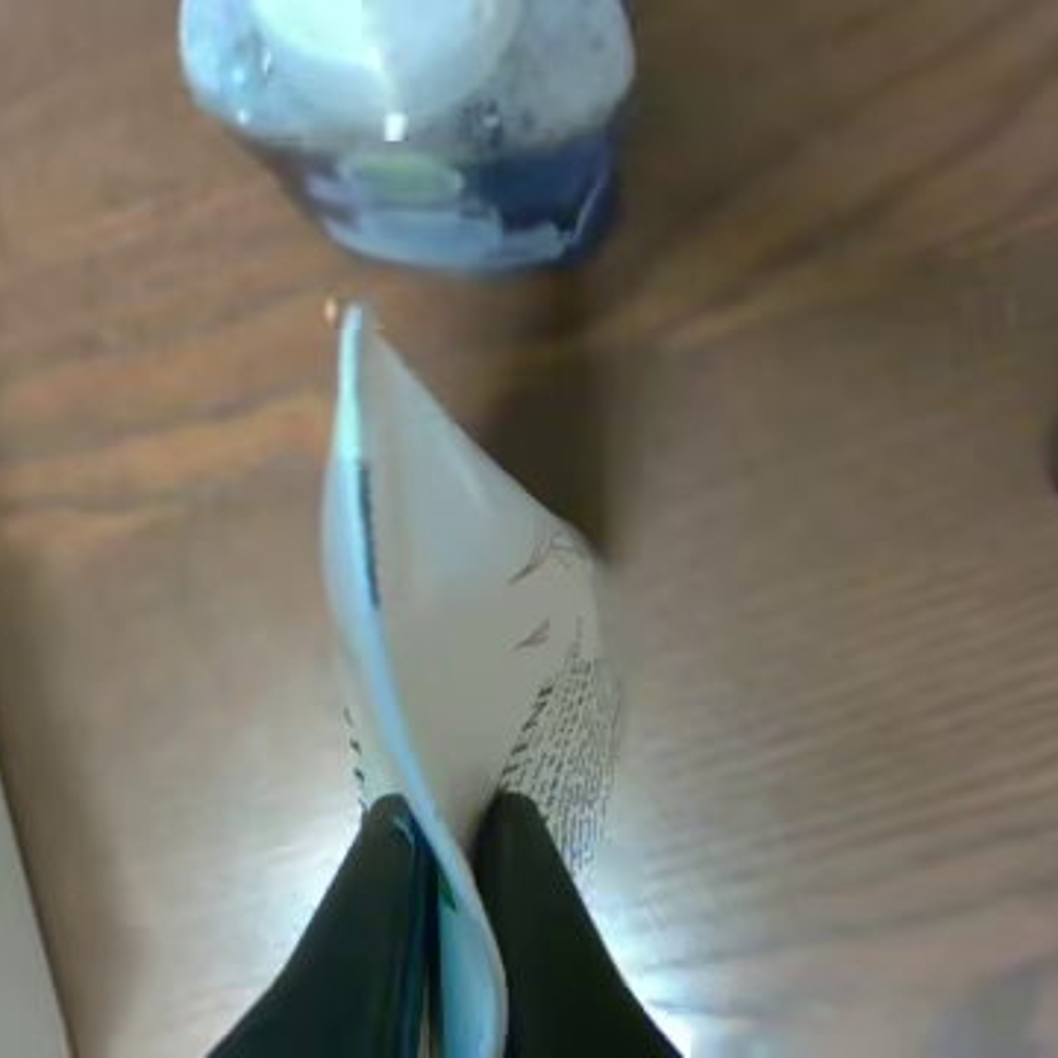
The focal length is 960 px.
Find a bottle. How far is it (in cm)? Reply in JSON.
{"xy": [427, 107], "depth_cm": 15.0}
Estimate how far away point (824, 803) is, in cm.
25.2
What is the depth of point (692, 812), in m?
0.257
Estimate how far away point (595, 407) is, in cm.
25.7
